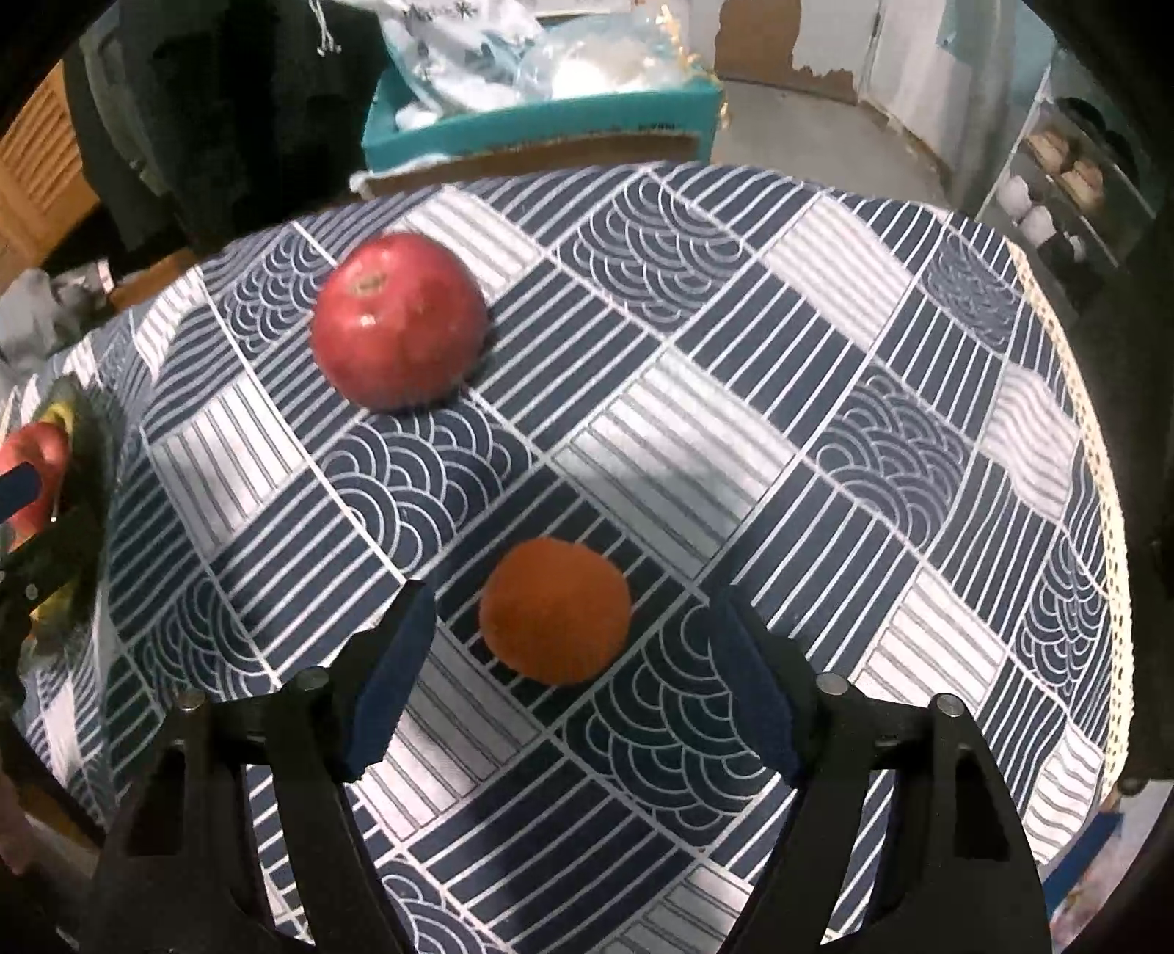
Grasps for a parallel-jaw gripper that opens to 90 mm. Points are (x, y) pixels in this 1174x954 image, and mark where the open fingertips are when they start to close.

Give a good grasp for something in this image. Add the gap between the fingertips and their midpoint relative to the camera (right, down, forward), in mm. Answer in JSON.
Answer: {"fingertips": [[327, 410], [487, 258]], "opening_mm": 90, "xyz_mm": [-65, -57, 166]}

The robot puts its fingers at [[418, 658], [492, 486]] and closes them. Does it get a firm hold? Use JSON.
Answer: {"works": false, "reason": "misses"}

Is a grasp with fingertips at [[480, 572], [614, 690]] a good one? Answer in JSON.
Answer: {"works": true}

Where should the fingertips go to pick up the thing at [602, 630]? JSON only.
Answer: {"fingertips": [[476, 675], [638, 558]]}

